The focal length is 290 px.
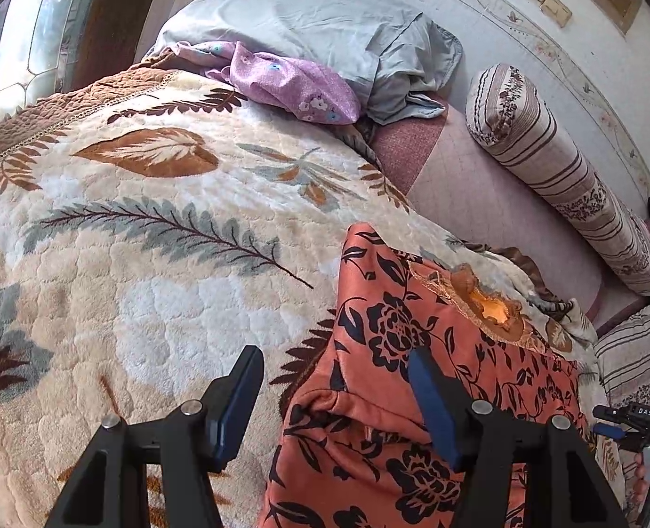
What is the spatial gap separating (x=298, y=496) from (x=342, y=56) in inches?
22.56

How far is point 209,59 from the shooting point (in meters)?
0.387

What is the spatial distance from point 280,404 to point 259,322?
59 mm

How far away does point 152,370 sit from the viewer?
0.134 m

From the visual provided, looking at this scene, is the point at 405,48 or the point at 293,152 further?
the point at 405,48

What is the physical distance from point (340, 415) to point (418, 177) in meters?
0.445

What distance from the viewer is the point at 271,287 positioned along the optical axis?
0.219 metres

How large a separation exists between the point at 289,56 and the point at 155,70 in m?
0.245

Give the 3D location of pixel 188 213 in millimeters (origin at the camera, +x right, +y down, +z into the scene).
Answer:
(-117, -44, 227)

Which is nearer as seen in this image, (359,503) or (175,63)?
(359,503)

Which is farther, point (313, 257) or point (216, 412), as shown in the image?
point (313, 257)

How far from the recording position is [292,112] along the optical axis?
0.425 m

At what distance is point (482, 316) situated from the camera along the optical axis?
324mm

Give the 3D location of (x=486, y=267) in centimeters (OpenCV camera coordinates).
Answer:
(28.7, 0.4, 45.8)

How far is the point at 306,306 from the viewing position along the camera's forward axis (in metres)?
0.224

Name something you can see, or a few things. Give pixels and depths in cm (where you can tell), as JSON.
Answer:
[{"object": "salmon-orange garment", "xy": [411, 330]}, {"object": "striped cushion", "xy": [646, 353]}, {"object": "leaf-patterned blanket", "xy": [138, 245], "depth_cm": 18.3}, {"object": "grey pillow", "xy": [335, 28], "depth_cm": 42.1}, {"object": "striped bolster", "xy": [557, 174], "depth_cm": 37.2}, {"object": "brown lace neckline", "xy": [486, 301]}]

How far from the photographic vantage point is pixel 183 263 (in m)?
0.194

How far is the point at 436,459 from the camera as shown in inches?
6.67
